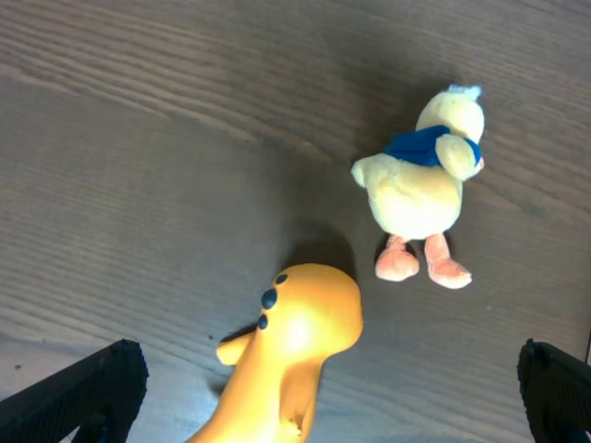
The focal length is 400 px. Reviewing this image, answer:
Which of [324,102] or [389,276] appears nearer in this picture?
[389,276]

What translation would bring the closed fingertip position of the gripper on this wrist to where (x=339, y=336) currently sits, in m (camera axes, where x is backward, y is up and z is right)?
(-0.155, -0.038, 0.021)

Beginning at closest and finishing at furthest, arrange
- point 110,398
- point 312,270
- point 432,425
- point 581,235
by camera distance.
point 110,398 → point 312,270 → point 432,425 → point 581,235

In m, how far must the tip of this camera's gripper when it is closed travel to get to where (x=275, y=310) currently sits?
0.155

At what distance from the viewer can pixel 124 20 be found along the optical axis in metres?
0.346

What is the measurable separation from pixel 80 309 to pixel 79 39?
219mm

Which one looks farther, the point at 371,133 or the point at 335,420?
the point at 371,133

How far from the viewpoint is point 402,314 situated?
30.4 centimetres

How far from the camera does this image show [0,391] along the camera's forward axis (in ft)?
0.983

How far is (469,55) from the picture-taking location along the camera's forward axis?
339 mm

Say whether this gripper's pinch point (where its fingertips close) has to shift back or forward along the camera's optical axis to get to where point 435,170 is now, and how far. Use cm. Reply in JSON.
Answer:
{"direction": "forward", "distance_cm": 16.1}

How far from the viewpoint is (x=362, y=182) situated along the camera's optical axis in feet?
0.989

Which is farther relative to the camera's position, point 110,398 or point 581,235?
point 581,235

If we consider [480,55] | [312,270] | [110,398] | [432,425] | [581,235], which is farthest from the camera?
[480,55]

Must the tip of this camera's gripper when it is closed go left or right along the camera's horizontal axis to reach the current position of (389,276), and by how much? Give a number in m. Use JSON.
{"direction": "right", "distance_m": 0.064}

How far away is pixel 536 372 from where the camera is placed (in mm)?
86

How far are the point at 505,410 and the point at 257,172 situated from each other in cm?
26.5

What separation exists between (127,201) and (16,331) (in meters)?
0.121

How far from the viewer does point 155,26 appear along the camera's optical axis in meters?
0.345

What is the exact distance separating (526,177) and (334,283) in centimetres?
19.6

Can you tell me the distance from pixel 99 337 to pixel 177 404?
76mm

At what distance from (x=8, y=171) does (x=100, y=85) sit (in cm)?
9.7

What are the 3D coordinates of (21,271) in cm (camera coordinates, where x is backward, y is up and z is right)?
(-31.3, -3.7, -20.3)

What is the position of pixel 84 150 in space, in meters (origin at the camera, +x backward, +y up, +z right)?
(-0.327, 0.056, -0.165)

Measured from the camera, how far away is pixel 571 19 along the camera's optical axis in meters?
0.344

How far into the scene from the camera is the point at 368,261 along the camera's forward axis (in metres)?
0.310

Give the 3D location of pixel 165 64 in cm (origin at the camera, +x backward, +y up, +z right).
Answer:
(-33.9, 13.0, -10.6)
